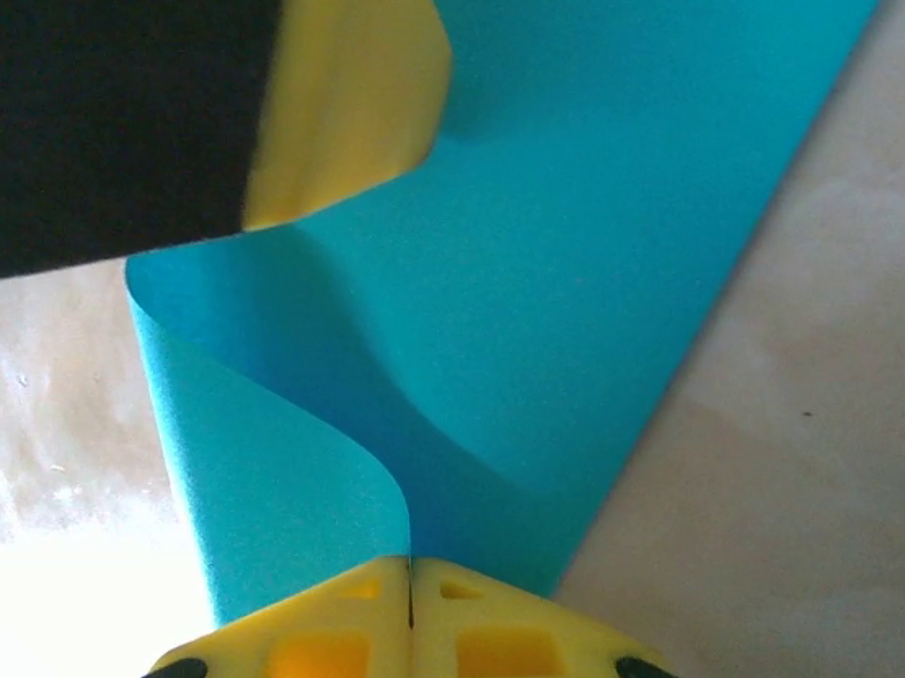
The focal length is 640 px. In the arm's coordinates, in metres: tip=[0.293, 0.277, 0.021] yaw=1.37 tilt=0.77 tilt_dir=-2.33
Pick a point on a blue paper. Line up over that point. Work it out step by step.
Blue paper: pixel (582, 245)
Going straight down, the gripper lands at: (447, 569)
Error right in the image ≈ 0.023 m
Error up in the image ≈ 0.049 m
Image right, in the arm's axes = (cos(yaw), sin(yaw)) = (cos(1.37), sin(1.37)) = (0.199, 0.980)
Image up, in the arm's axes = (-sin(yaw), cos(yaw)) = (-0.980, 0.199)
Move = error right × image right + error up × image up = 0.023 × (0.199, 0.980) + 0.049 × (-0.980, 0.199) = (-0.043, 0.032) m
Target = tip + move = (0.293, 0.277) + (-0.043, 0.032) = (0.250, 0.309) m
Distance to move = √((-0.043)² + 0.032²) = 0.054 m
Lined up already (within 0.02 m)? 0.054 ≥ 0.02, so no
